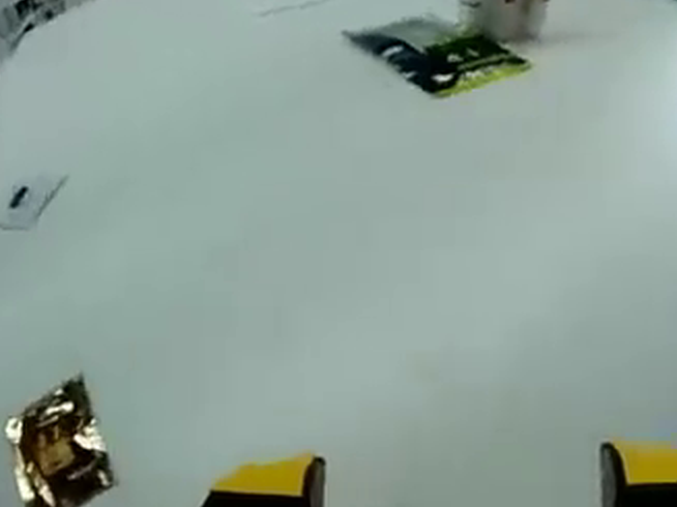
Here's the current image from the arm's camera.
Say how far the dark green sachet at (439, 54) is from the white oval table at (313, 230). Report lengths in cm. Around 22.7 cm
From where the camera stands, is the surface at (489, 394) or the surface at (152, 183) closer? The surface at (489, 394)
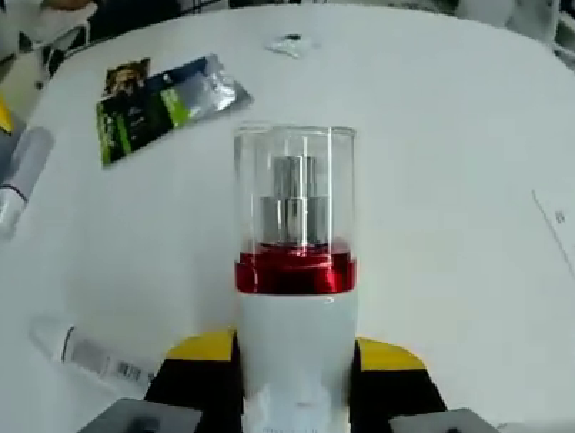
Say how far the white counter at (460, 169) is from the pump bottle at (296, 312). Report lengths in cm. Around 24.5 cm
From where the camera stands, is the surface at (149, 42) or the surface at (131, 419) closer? The surface at (131, 419)
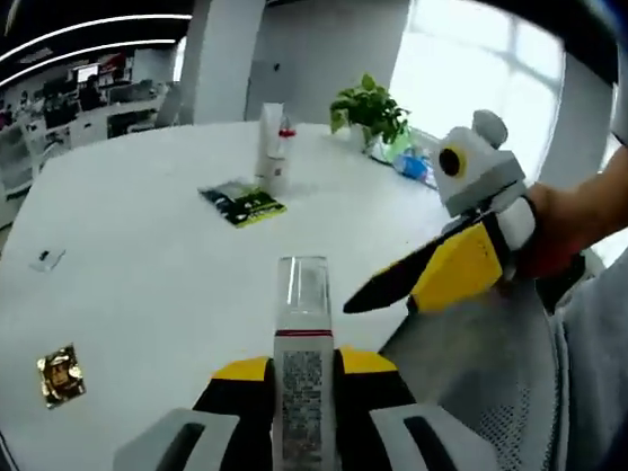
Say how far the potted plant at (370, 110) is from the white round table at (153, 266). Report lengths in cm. Around 104.9 cm
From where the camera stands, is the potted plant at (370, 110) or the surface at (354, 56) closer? The potted plant at (370, 110)
